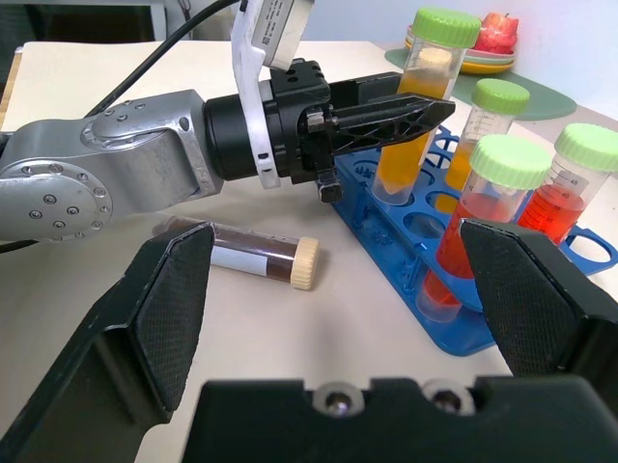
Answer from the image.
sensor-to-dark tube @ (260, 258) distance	9.2 inches.
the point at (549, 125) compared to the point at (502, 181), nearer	The point at (502, 181).
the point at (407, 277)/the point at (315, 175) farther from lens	The point at (407, 277).
